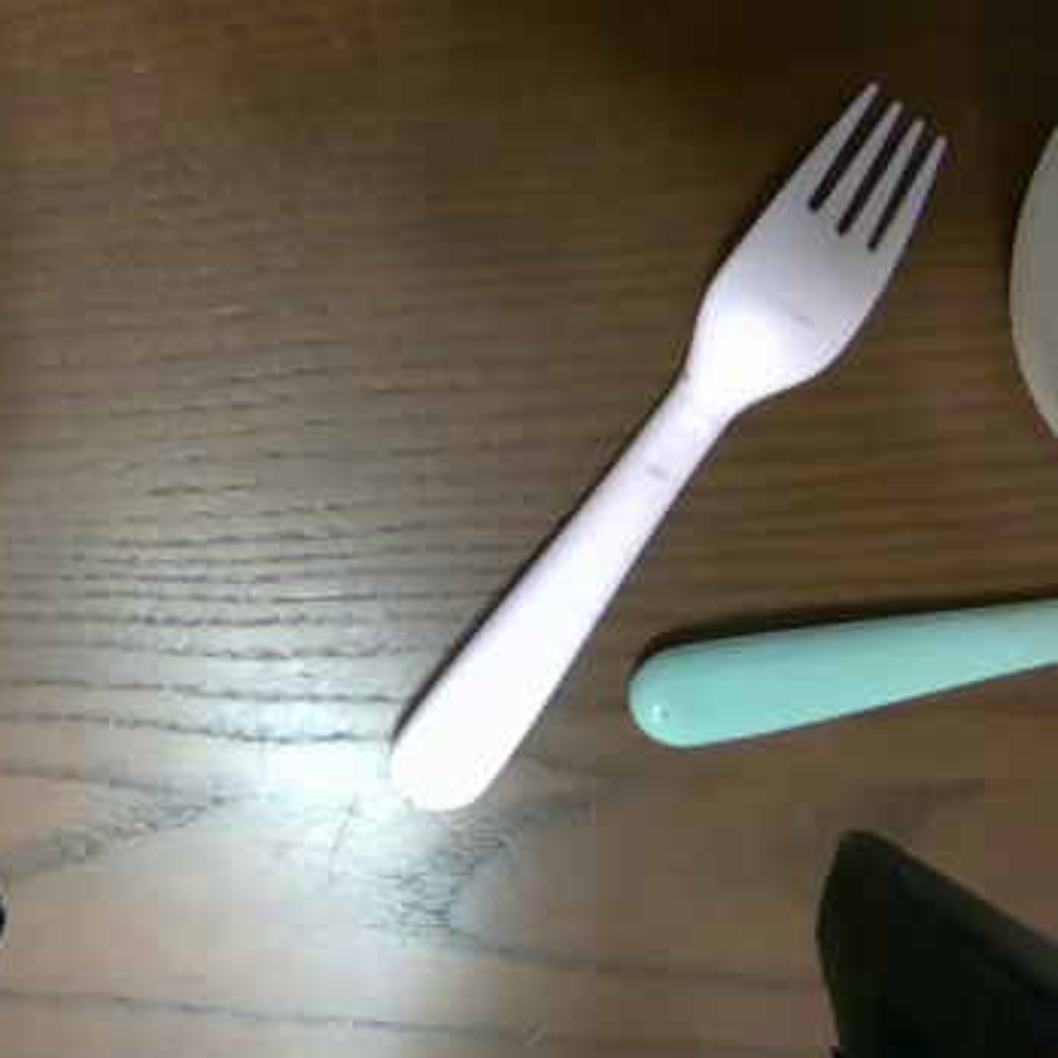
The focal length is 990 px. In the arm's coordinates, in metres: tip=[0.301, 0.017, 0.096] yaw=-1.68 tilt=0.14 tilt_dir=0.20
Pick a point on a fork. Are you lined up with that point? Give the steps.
Fork: at (804, 275)
Going straight down, the gripper lands at: (418, 559)
Offset right in the image ≈ 0.065 m
Offset up in the image ≈ 0.056 m
Image right, in the arm's axes = (cos(yaw), sin(yaw)) = (cos(-1.68), sin(-1.68)) = (-0.109, -0.994)
Image up, in the arm's axes = (-sin(yaw), cos(yaw)) = (0.994, -0.109)
Move = offset right × image right + offset up × image up = 0.065 × (-0.109, -0.994) + 0.056 × (0.994, -0.109) = (0.049, -0.071) m
Goal = tip + move = (0.301, 0.017) + (0.049, -0.071) = (0.350, -0.054) m
Length of the move = √(0.049² + (-0.071)²) = 0.086 m
Lined up (within 0.02 m)? 0.086 ≥ 0.02, so no
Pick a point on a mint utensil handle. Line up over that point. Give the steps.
Mint utensil handle: at (749, 685)
Going straight down, the gripper lands at: (418, 559)
Offset right in the image ≈ 0.068 m
Offset up in the image ≈ -0.024 m
Image right, in the arm's axes = (cos(yaw), sin(yaw)) = (cos(-1.68), sin(-1.68)) = (-0.109, -0.994)
Image up, in the arm's axes = (-sin(yaw), cos(yaw)) = (0.994, -0.109)
Move = offset right × image right + offset up × image up = 0.068 × (-0.109, -0.994) + (-0.024) × (0.994, -0.109) = (-0.031, -0.065) m
Goal = tip + move = (0.301, 0.017) + (-0.031, -0.065) = (0.270, -0.048) m
Length of the move = √((-0.031)² + (-0.065)²) = 0.072 m
Lined up already (within 0.02 m)? 0.072 ≥ 0.02, so no
